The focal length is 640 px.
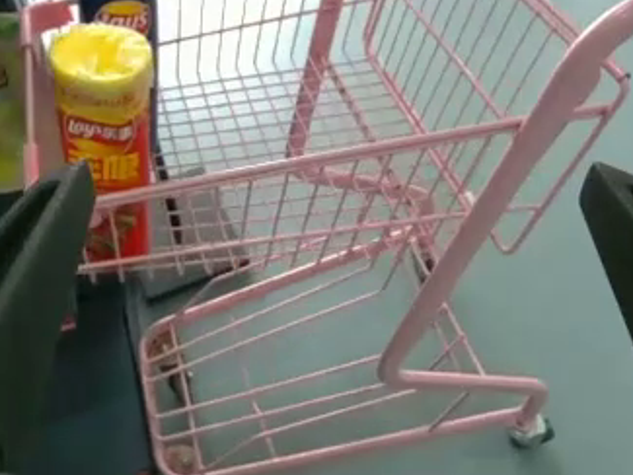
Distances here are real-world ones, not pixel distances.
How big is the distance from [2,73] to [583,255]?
112.3 cm

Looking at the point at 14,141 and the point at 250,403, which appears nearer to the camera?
the point at 14,141

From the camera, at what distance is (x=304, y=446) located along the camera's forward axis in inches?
42.92

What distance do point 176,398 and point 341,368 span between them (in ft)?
0.991

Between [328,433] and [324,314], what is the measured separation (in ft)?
0.727

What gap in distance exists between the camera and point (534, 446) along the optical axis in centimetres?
111.7

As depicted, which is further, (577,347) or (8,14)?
(577,347)

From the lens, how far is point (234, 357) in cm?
118.9

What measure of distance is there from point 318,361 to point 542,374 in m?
0.403

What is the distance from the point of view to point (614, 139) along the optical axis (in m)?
1.581

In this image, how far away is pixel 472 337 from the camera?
1.226 meters

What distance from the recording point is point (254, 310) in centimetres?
124.8

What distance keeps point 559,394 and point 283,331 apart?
0.503 meters

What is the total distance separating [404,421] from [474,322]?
24.7 centimetres

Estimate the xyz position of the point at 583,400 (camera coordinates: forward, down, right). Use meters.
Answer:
(1.171, 0.285, 0.467)

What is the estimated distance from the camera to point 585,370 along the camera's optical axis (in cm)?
120.3

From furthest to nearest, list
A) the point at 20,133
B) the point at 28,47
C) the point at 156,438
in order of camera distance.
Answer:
the point at 156,438, the point at 20,133, the point at 28,47

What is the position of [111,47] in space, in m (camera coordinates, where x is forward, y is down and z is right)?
(0.422, -0.128, -0.138)

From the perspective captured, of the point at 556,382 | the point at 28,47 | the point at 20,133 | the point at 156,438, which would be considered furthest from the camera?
the point at 556,382

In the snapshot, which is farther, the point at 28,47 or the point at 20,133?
the point at 20,133

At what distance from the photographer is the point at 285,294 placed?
1.274 metres

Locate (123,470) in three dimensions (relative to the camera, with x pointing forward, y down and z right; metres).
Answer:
(0.957, 0.344, -0.286)

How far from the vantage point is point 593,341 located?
123.7cm
